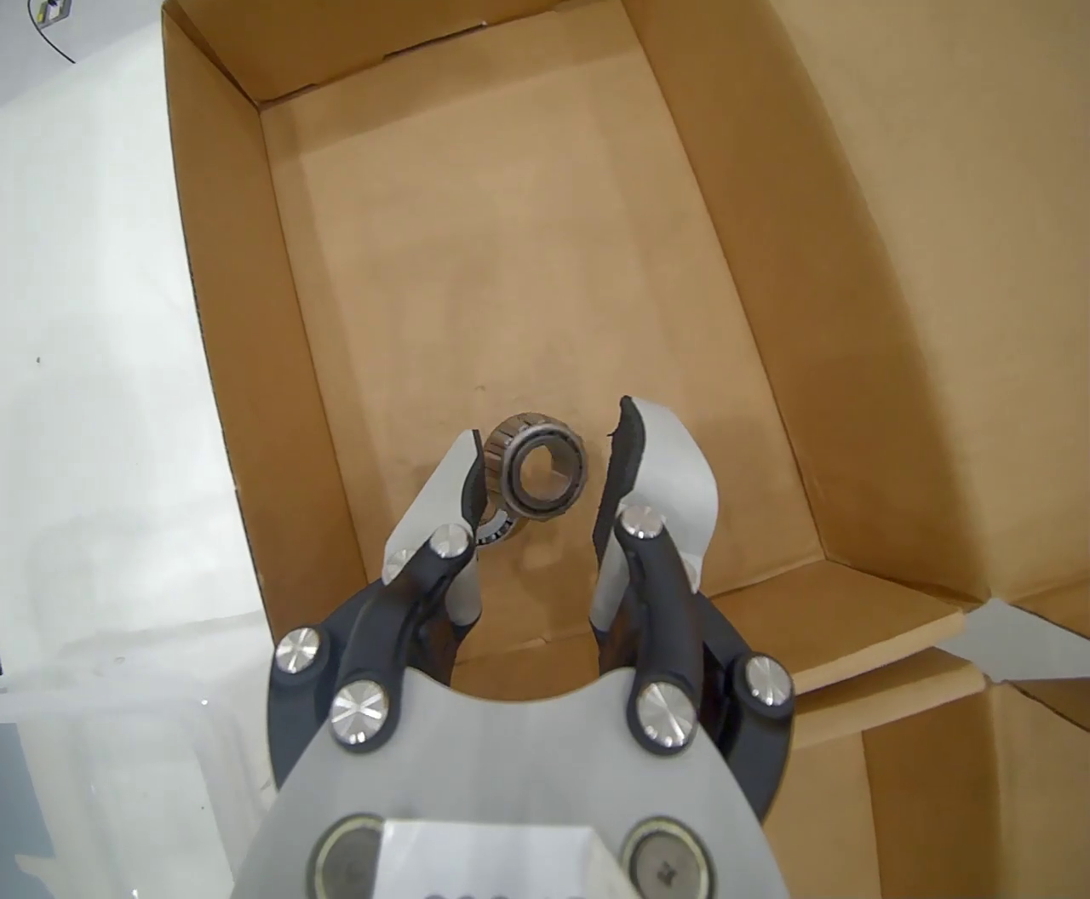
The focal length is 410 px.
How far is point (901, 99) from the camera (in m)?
0.11
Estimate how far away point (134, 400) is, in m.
0.20
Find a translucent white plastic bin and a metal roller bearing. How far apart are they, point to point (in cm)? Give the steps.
Translucent white plastic bin: pixel (138, 781), depth ≈ 18.5 cm
Metal roller bearing: pixel (520, 495), depth ≈ 12.9 cm
Gap across the image ≈ 25.7 cm
Depth gap = 18.5 − 12.9 = 5.6 cm
Straight-line distance = √(gap across the image² + depth gap²) = √(25.7² + 5.6²) = 26.3 cm
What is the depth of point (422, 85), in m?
0.20
